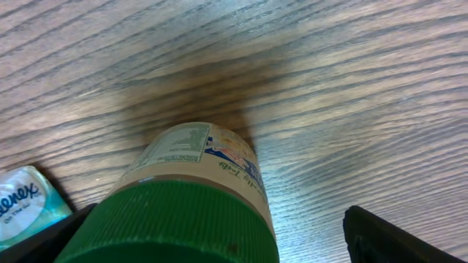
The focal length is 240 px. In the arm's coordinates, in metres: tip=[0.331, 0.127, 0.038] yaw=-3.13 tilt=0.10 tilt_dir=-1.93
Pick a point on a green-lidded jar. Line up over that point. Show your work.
Green-lidded jar: at (197, 218)
Going straight down, the gripper lands at: (229, 164)
Error right in the image ≈ -0.010 m
Error up in the image ≈ 0.023 m (as if seen from straight overhead; perspective puts the point's pixel below the landing spot)
Image right, in the arm's axes = (cos(yaw), sin(yaw)) = (cos(-3.13), sin(-3.13)) = (-1.000, -0.012)
Image up, in the arm's axes = (-sin(yaw), cos(yaw)) = (0.012, -1.000)
Move = error right · image right + error up · image up = -0.010 · (-1.000, -0.012) + 0.023 · (0.012, -1.000) = (0.010, -0.023) m
Goal = tip + move = (0.331, 0.127) + (0.010, -0.023) = (0.341, 0.104) m
Length of the move = √(0.010² + (-0.023)²) = 0.025 m
Lined up before the move (within 0.02 m)? 0.025 ≥ 0.02, so no
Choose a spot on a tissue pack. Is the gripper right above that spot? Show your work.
Tissue pack: at (21, 201)
Going straight down, the gripper lands at: (229, 164)
Error right in the image ≈ -0.104 m
Error up in the image ≈ -0.009 m
Image right, in the arm's axes = (cos(yaw), sin(yaw)) = (cos(-3.13), sin(-3.13)) = (-1.000, -0.012)
Image up, in the arm's axes = (-sin(yaw), cos(yaw)) = (0.012, -1.000)
Move = error right · image right + error up · image up = -0.104 · (-1.000, -0.012) + (-0.009) · (0.012, -1.000) = (0.104, 0.010) m
Goal = tip + move = (0.331, 0.127) + (0.104, 0.010) = (0.435, 0.137) m
Length of the move = √(0.104² + 0.010²) = 0.104 m
Lined up (within 0.02 m)? 0.104 ≥ 0.02, so no
